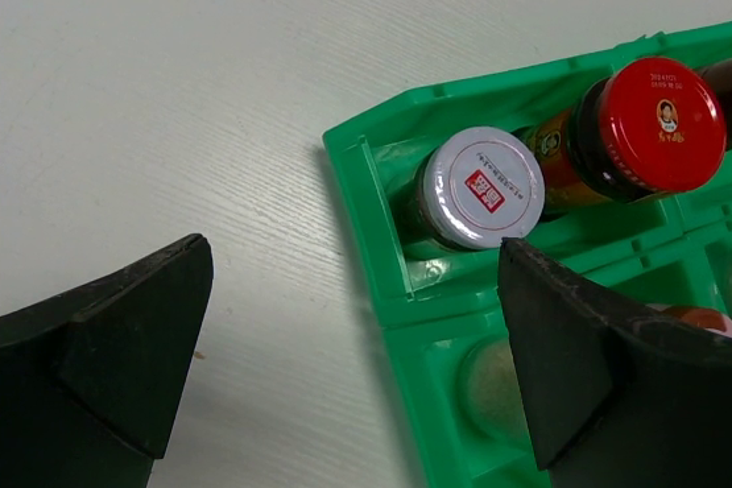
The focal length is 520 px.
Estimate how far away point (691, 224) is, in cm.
30.1
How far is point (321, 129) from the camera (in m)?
0.341
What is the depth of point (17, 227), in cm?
28.8
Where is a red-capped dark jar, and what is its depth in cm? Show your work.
Position in the image: (642, 135)
Edges: (603, 80), (647, 196)
Size in pixels = √((647 - 603)² + (196 - 80)²) = 124 px
Actual size ≈ 5.8 cm
Depth = focal length · actual size / size in pixels = 520 · 5.8 / 124 = 24.3 cm
